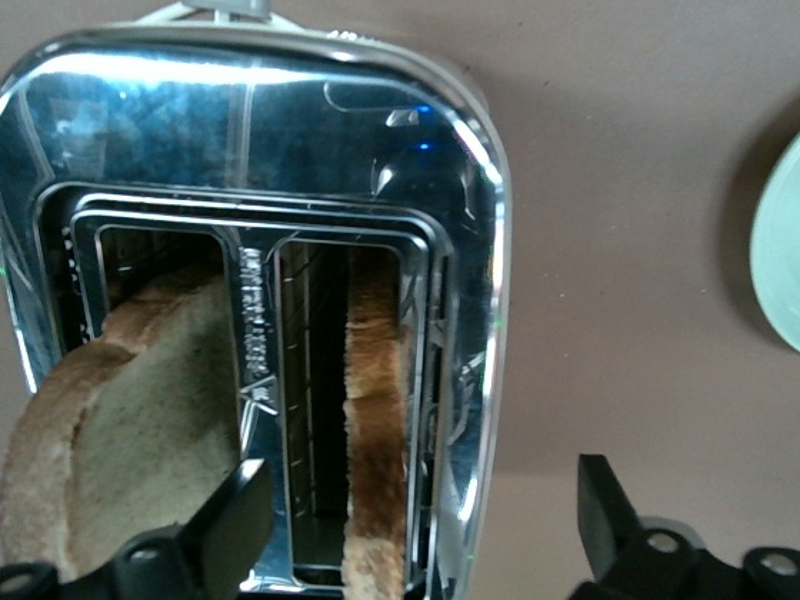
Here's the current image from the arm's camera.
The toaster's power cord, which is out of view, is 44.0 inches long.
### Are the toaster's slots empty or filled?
Filled, with bread in each slot

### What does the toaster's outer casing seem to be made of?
It seems to be made of shiny, polished metal.

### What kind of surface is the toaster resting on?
A plain brownish surface

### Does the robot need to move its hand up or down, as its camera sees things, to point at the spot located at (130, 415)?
up

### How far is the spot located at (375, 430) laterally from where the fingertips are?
0.5 in to the left

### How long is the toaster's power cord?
The power cord is 44.0 inches long.

